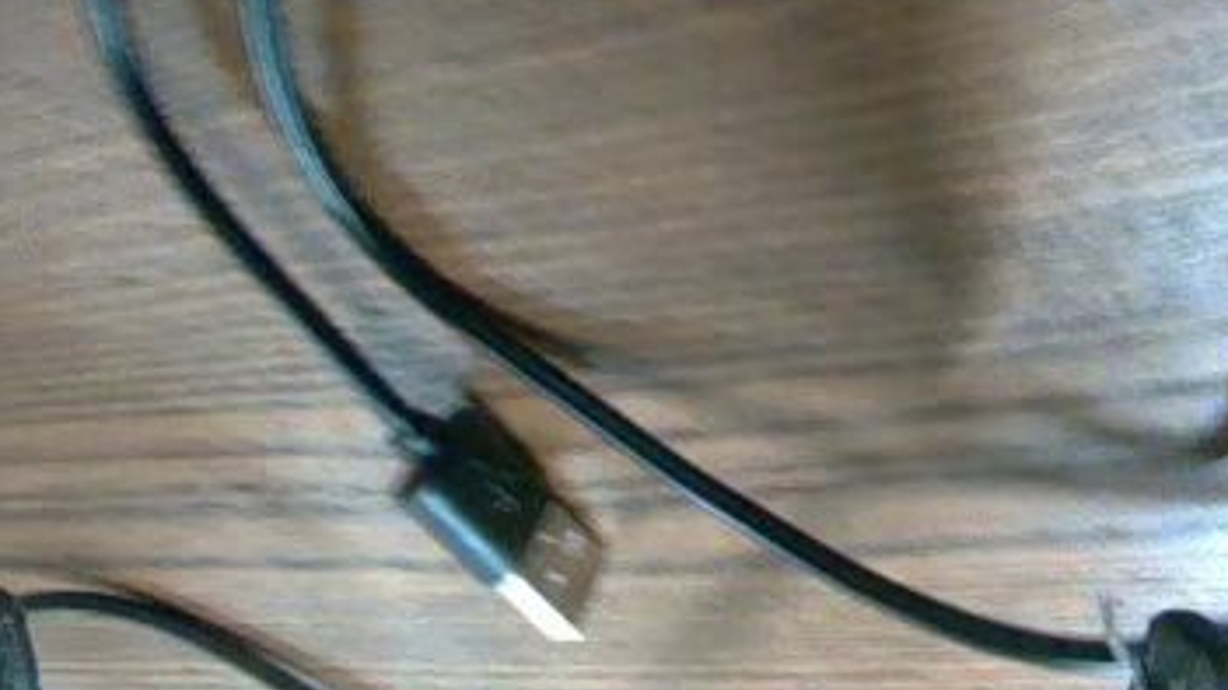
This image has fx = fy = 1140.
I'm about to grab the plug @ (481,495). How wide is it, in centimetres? 1.4 centimetres
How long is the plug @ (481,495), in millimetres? 29 millimetres
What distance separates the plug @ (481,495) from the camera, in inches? 5.3 inches
